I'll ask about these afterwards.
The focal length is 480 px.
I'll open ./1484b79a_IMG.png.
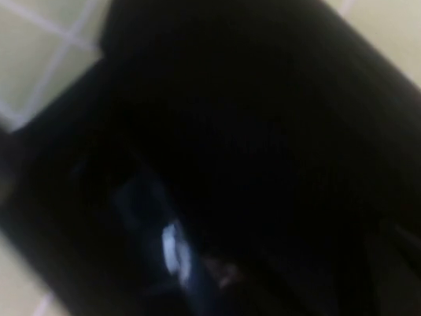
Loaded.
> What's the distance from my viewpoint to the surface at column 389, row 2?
Roughly 20.2 cm
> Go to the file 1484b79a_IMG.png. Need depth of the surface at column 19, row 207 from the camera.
Roughly 17.2 cm
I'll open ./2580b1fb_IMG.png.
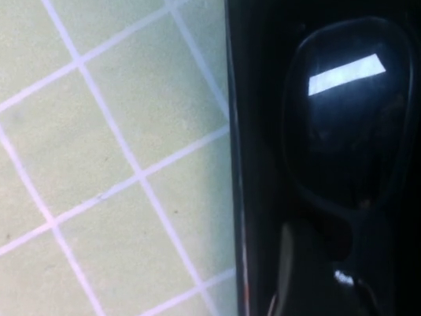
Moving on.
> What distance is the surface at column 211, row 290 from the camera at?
Roughly 18.0 cm
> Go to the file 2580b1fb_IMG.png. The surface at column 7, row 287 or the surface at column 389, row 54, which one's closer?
The surface at column 389, row 54
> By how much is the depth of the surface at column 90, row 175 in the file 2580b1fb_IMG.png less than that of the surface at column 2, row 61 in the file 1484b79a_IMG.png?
3.1 cm
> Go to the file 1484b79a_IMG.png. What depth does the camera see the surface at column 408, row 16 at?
Roughly 20.1 cm
